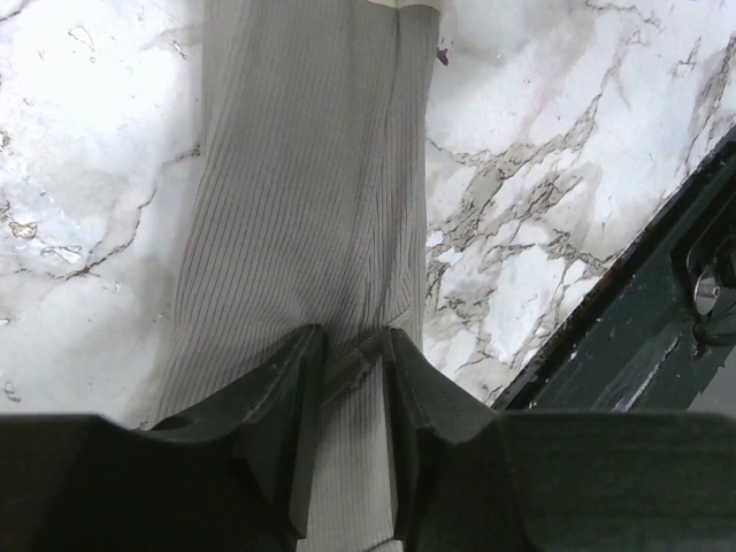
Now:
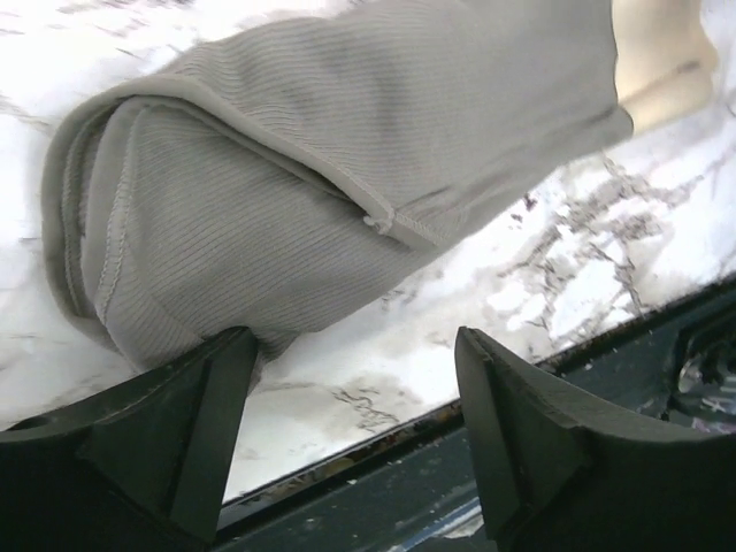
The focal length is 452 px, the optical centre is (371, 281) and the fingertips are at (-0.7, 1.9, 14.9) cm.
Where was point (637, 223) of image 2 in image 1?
[543, 190]
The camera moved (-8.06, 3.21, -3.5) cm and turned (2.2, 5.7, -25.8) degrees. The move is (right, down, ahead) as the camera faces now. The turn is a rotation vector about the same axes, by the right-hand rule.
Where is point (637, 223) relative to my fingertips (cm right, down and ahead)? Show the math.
Match in image 1: (543, 190)
Lens distortion: small
With the camera's turn undone = (543, 190) rotated by (-2.2, -5.7, 25.8) degrees = (512, 281)
Parallax in x = 512 - 637 = -125 px
Pixels from centre = 512 - 371 = 141 px
Depth = (focal length * move right - pixels from centre * move ahead) / parallax = (452 * (-8.06) - 141 * (-3.5)) / (-125) = (-3643.12 - (-493.5)) / (-125) = -3149.62 / (-125) = 25.2 cm
Right of the camera ≈ 15.0 cm
Down from the camera ≈ -3.3 cm
Offset = (right, down, depth) - fingertips = (15.0, -3.3, 25.2) - (-0.7, 1.9, 14.9) = (15.7, -5.2, 10.3) cm
If I closed now, would that point be between the fingertips? no
